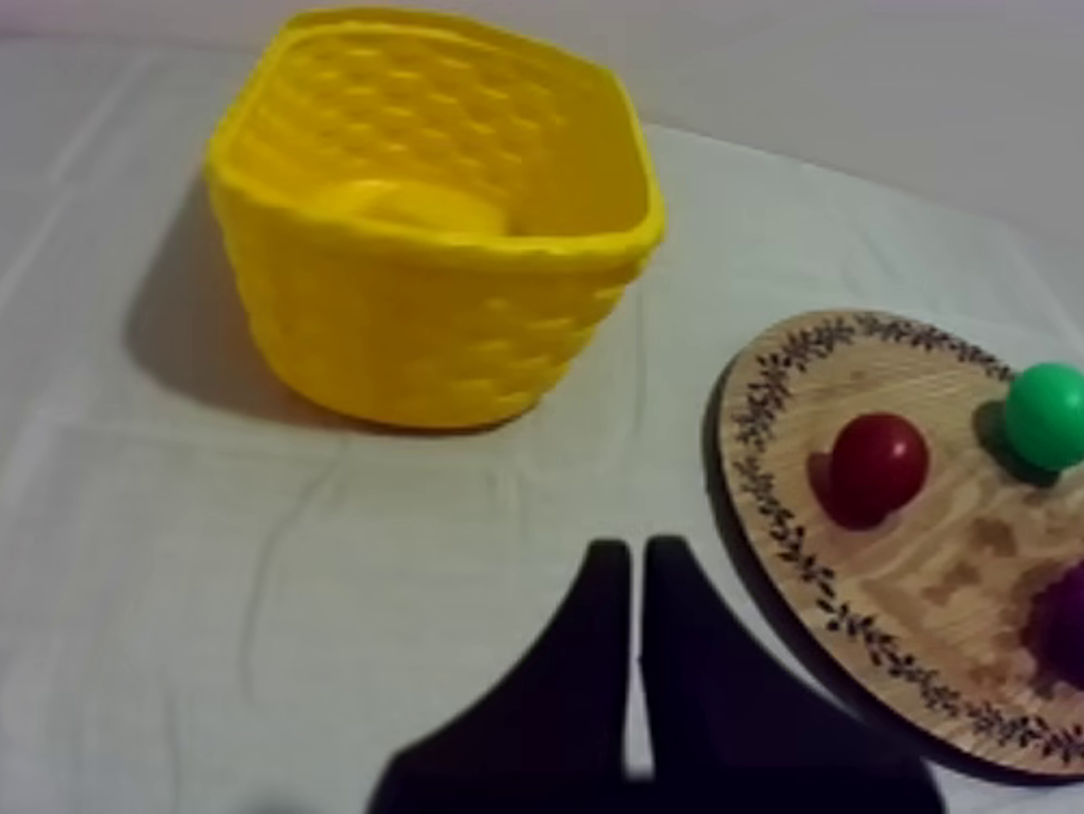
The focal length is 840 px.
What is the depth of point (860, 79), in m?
0.679
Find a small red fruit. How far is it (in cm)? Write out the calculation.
Location: (879, 447)
Edges: (879, 414), (879, 518)
Size in the image = 518 - 414 = 104 px
Real size ≈ 5.2 cm
Distance = focal length · real size / size in the image = 840 · 5.2 / 104 = 42.0 cm
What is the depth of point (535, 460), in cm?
38.7
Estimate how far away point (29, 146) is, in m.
0.433
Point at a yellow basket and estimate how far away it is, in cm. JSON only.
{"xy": [390, 130], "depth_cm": 47.5}
